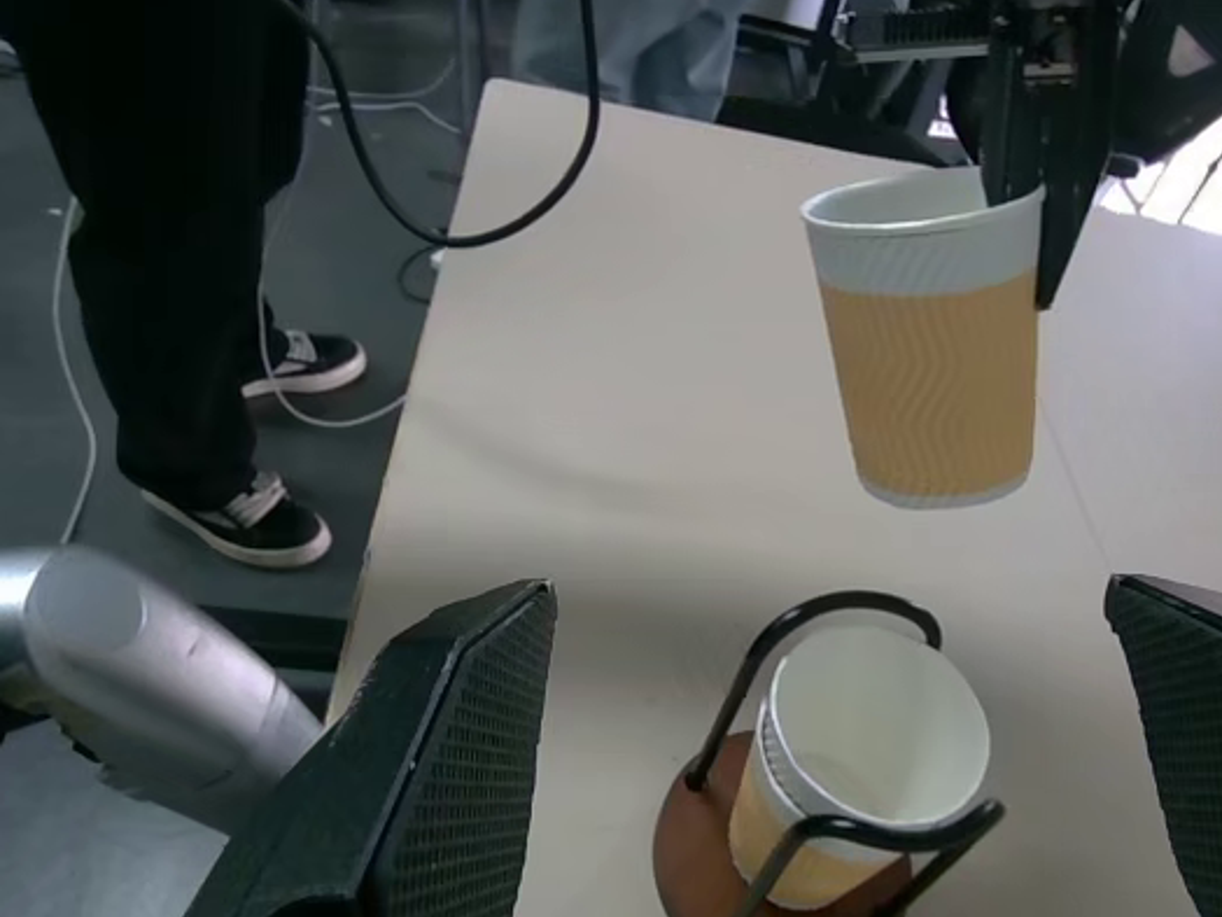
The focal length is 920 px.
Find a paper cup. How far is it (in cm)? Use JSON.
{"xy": [924, 267], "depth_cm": 23.1}
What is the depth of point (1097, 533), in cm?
53.6
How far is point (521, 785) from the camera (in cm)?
8.9
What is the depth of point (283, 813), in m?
0.063
